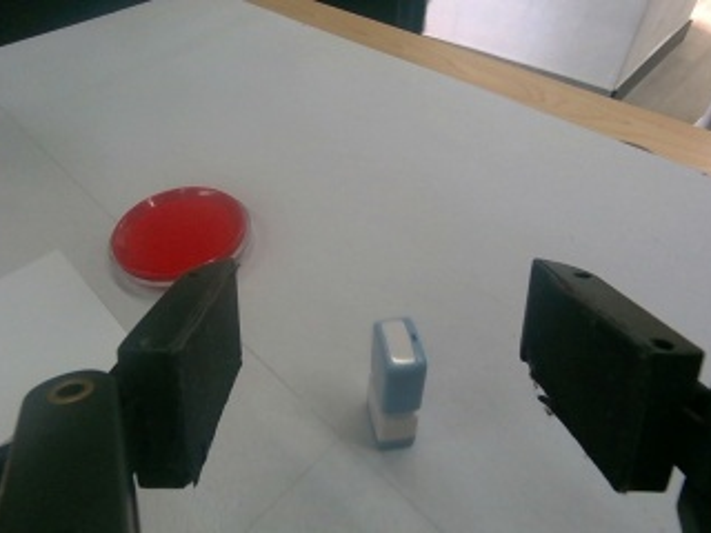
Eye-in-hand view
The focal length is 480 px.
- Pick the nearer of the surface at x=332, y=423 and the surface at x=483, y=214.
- The surface at x=332, y=423.
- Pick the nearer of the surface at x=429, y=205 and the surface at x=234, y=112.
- The surface at x=429, y=205.
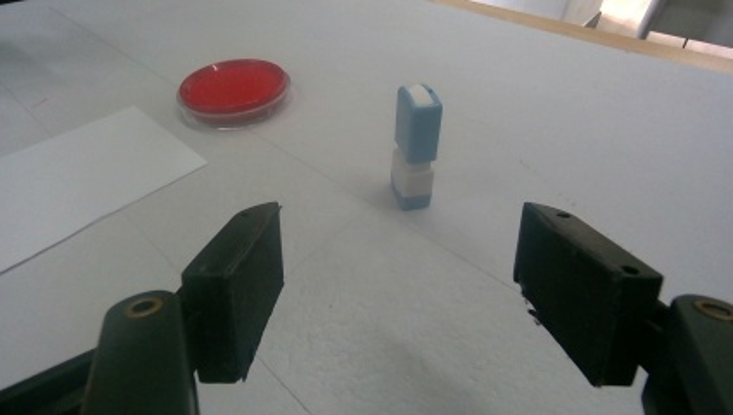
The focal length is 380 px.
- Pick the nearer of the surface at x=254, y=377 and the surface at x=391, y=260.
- The surface at x=254, y=377.
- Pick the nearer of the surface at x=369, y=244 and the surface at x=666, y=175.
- The surface at x=369, y=244.
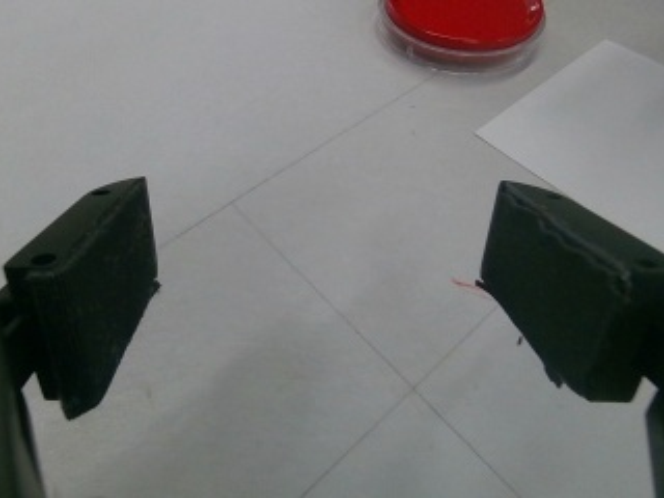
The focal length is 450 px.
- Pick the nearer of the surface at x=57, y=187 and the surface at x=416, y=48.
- The surface at x=57, y=187.
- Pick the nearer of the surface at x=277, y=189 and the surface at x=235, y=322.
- The surface at x=235, y=322.
